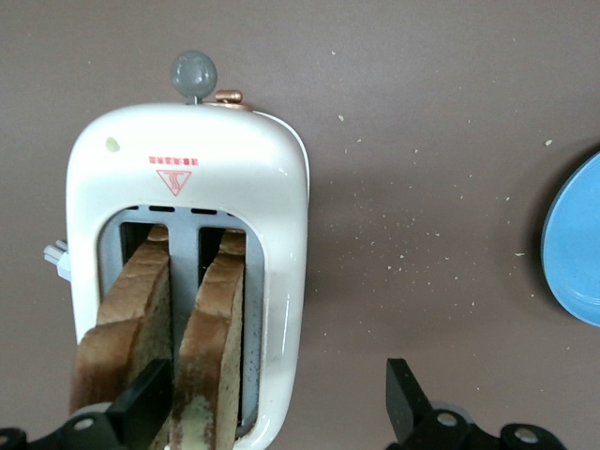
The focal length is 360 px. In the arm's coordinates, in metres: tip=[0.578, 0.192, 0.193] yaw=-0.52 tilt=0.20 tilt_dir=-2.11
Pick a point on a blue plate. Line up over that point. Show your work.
Blue plate: pixel (572, 229)
Spot straight below the gripper: (284, 318)
Offset right in the picture ~ 0.275 m
Offset up in the picture ~ -0.002 m
Picture right, in the arm's axes = (cos(yaw), sin(yaw)) = (cos(-0.52), sin(-0.52)) = (0.868, -0.497)
Picture up, in the arm's axes = (-sin(yaw), cos(yaw)) = (0.497, 0.868)
Move = offset right * picture right + offset up * picture up = 0.275 * (0.868, -0.497) + (-0.002) * (0.497, 0.868) = (0.238, -0.138) m
New position = tip + move = (0.578, 0.192) + (0.238, -0.138) = (0.816, 0.054) m
Distance to move = sqrt(0.238**2 + (-0.138)**2) = 0.275 m
Lined up before moving (within 0.02 m)? 0.275 >= 0.02, so no
